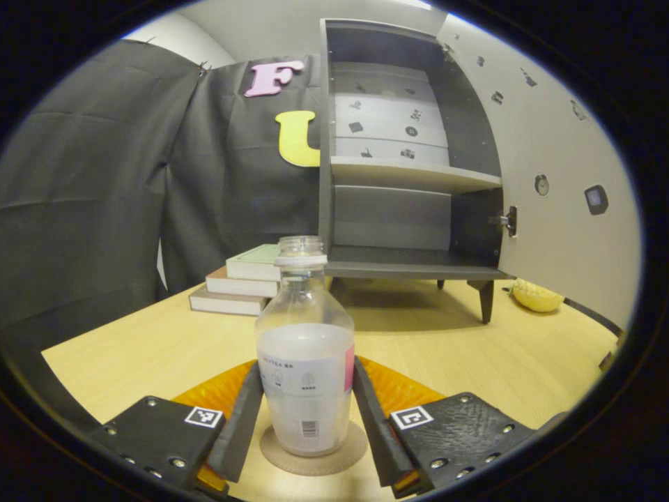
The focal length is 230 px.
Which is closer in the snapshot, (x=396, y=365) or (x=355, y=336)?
(x=396, y=365)

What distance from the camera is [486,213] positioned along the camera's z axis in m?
0.418

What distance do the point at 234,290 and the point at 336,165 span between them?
380 mm

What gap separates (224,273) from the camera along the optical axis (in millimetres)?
506

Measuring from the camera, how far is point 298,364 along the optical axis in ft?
0.318

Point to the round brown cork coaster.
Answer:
(313,454)

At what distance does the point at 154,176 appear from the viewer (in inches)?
27.10

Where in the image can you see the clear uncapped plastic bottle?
(304, 362)

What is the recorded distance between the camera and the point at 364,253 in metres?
0.528

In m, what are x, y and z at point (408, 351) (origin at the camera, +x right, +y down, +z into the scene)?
(0.132, 0.195, 0.335)

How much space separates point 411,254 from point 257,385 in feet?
1.660

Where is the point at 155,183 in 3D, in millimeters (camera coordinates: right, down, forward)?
(-777, -347, 702)

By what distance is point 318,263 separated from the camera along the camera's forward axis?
0.121m

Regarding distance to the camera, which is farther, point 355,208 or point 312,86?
point 312,86

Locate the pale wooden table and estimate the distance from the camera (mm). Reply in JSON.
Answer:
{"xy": [156, 348], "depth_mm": 258}

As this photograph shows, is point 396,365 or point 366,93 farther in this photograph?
point 366,93

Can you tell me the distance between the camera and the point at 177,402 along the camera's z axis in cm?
6.2

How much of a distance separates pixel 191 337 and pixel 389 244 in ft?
1.894

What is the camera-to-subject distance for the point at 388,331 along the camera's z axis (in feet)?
1.338

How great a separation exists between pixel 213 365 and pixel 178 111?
4.111 feet

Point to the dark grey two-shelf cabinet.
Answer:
(407, 188)
